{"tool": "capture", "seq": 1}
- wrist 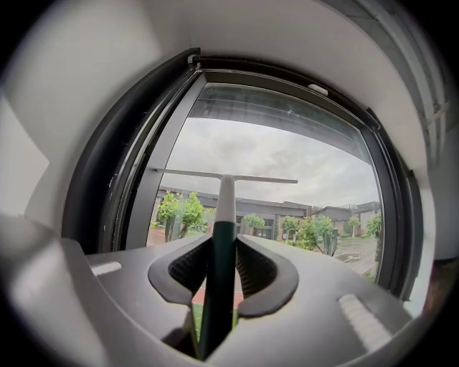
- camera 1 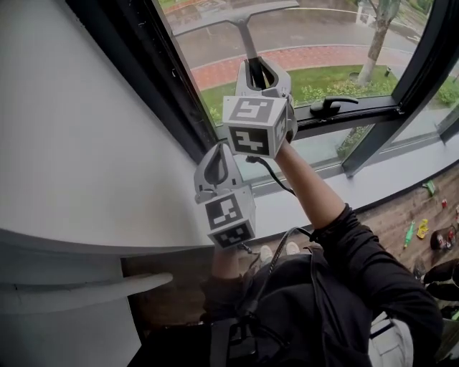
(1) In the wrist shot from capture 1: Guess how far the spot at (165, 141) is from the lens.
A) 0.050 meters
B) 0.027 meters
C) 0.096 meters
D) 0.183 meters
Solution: D)
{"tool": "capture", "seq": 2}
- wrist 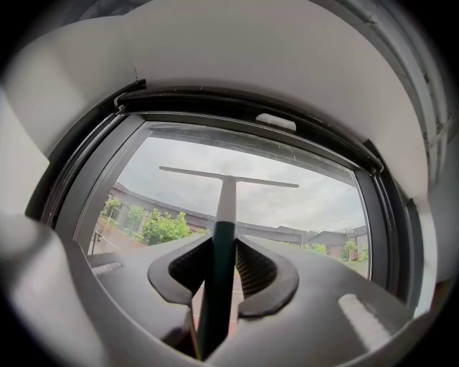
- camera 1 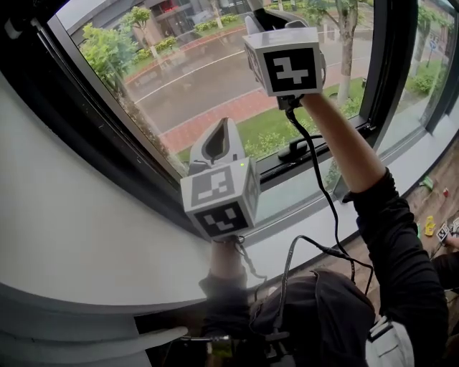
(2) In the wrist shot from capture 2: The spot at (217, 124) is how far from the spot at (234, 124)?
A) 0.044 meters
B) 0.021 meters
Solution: A)
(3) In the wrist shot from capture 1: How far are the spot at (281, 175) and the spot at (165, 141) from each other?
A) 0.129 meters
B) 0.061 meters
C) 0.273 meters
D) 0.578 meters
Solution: C)
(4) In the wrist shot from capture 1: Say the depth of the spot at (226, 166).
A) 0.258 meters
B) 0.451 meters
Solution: A)
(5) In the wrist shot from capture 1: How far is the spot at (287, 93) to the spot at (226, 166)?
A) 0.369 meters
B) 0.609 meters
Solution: A)
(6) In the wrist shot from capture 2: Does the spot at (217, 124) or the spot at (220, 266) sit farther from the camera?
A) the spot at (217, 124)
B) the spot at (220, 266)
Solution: A)
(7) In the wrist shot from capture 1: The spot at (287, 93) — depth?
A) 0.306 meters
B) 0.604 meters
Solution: A)
